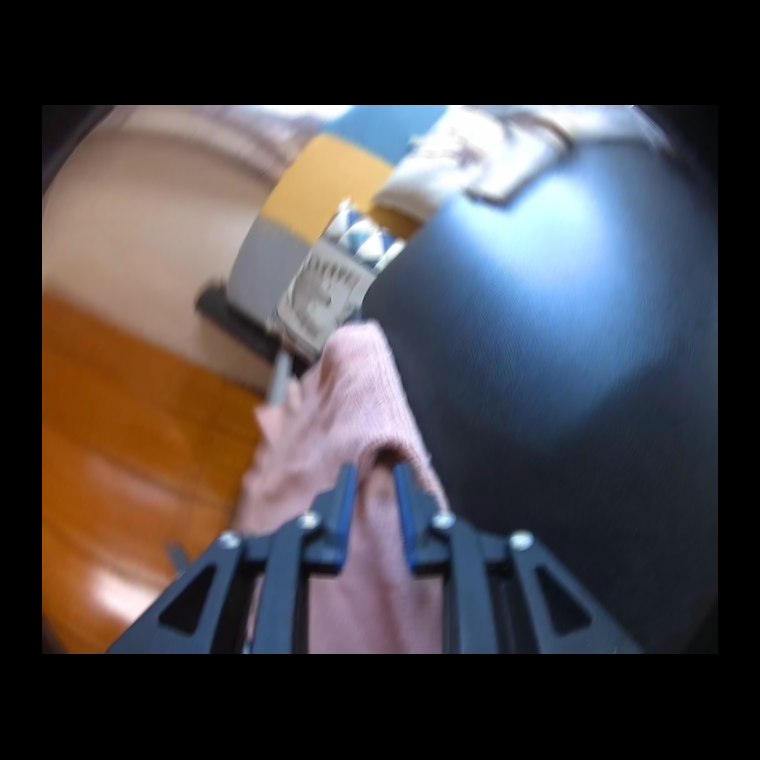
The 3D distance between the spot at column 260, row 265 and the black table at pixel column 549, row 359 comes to 95 centimeters.
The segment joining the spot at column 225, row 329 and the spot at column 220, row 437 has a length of 49 centimeters.
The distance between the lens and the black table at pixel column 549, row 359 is 11 centimeters.
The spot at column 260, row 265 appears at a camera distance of 78 centimeters.
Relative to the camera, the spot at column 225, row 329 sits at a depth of 98 centimeters.
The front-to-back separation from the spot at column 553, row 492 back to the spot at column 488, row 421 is 4 centimeters.
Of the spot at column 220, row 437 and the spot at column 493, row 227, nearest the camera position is the spot at column 493, row 227.
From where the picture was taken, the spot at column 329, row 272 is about 69 centimeters away.
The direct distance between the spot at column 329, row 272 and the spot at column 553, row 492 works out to 76 centimeters.
